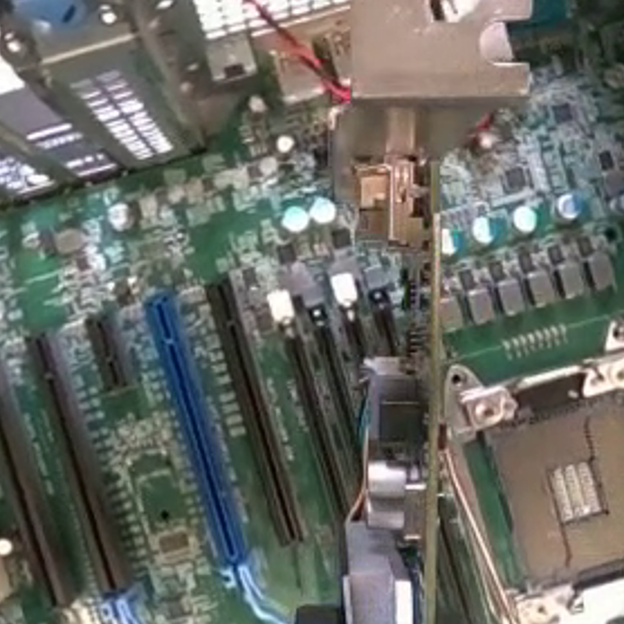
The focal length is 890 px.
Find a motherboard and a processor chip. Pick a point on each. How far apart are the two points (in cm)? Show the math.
Motherboard: at (106, 427), depth ≈ 29.7 cm
Processor chip: at (580, 499), depth ≈ 29.6 cm
Gap across the image ≈ 16.1 cm
Depth gap = 29.7 − 29.6 = 0.1 cm
Straight-line distance = √(gap across the image² + depth gap²) = √(16.1² + 0.1²) = 16.1 cm
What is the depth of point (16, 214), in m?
0.29
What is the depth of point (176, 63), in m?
0.24
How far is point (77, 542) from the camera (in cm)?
29.7
